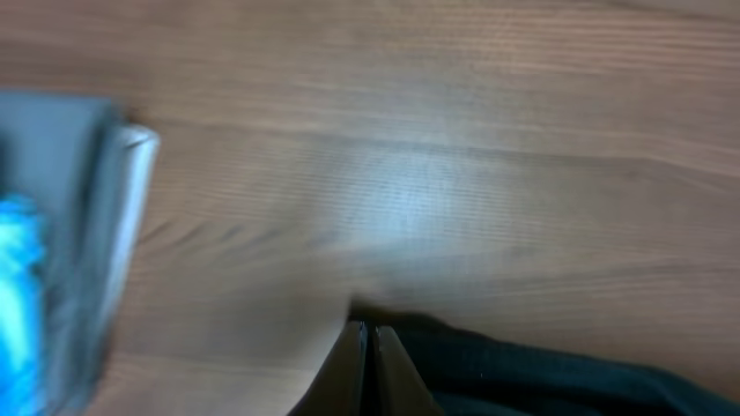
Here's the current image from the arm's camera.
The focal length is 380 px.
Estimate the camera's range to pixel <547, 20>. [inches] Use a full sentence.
The estimated depth of pixel <547, 20> from the camera is 14.5 inches.

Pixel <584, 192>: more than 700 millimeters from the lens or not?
No.

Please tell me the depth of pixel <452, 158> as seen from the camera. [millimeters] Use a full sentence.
Measured from the camera, pixel <452, 158> is 354 millimeters away.

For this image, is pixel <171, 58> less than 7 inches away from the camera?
No.

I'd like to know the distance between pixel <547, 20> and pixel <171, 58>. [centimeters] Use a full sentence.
As the crow flies, pixel <547, 20> to pixel <171, 58> is 35.8 centimeters.

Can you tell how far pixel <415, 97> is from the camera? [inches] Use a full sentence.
The depth of pixel <415, 97> is 13.9 inches.

